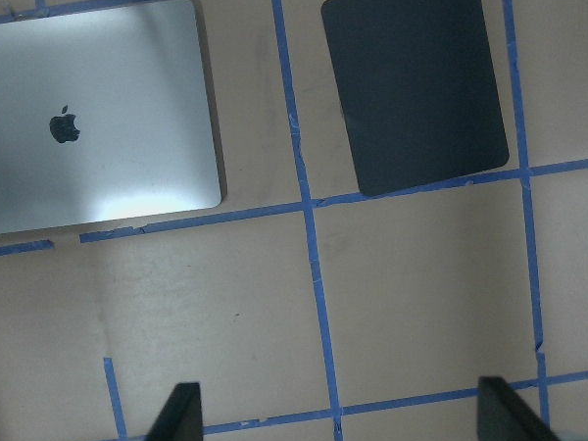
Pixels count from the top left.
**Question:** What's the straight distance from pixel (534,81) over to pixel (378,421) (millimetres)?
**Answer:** The actual distance between pixel (534,81) and pixel (378,421) is close to 411 mm.

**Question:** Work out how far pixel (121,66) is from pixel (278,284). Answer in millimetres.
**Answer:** The actual distance between pixel (121,66) and pixel (278,284) is close to 281 mm.

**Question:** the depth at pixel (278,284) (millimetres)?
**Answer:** The camera is separated from pixel (278,284) by 499 mm.

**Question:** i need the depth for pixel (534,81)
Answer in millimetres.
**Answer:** The range from the camera to pixel (534,81) is 476 mm.

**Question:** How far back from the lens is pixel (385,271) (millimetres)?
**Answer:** Along the camera's viewing axis, pixel (385,271) is 498 mm out.

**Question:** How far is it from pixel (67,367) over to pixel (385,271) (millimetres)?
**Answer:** Between pixel (67,367) and pixel (385,271), the distance is 369 mm.

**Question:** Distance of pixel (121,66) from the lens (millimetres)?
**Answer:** The camera is separated from pixel (121,66) by 470 mm.

